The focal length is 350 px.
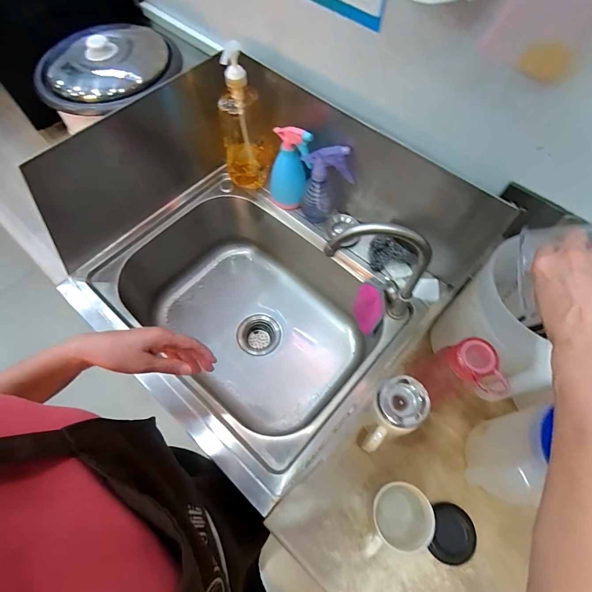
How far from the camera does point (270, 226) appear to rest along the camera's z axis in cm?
95.0

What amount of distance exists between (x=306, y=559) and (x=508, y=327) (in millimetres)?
460

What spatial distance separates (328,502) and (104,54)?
91.3 centimetres

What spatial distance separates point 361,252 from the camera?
0.76 meters

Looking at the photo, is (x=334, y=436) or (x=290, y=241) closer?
(x=334, y=436)

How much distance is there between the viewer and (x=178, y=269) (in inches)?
38.20

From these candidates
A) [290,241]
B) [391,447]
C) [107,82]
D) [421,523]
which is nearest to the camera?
[421,523]

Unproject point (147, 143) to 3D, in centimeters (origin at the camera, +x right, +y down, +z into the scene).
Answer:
(-30.5, -31.3, 72.3)

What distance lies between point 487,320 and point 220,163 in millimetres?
668

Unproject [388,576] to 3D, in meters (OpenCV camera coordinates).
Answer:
(0.139, 0.422, 0.528)

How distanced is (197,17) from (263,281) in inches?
25.38

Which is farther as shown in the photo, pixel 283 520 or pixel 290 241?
pixel 290 241

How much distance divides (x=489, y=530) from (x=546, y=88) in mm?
658

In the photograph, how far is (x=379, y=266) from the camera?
29.49 inches

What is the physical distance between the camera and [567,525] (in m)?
0.21

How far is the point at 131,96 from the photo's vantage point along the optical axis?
644 mm

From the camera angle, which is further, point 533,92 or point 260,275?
point 260,275

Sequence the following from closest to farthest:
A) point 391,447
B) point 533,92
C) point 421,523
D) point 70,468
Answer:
1. point 70,468
2. point 533,92
3. point 421,523
4. point 391,447

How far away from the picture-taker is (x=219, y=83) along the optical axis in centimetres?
66.1

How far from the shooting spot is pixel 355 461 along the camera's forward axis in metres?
0.60

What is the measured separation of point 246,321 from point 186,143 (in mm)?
451

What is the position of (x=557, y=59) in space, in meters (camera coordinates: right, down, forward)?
(0.305, -0.276, 0.410)

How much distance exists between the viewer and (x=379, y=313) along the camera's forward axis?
74.1 cm
